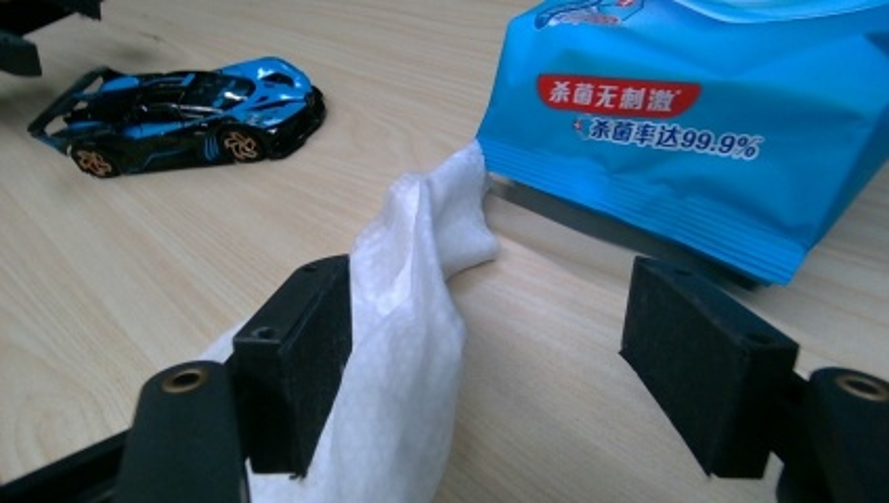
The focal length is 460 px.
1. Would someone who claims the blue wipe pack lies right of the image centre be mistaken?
no
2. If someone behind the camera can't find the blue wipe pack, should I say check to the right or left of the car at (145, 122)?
right
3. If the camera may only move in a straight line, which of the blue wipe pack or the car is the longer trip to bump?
the car
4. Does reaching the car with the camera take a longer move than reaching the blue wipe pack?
yes
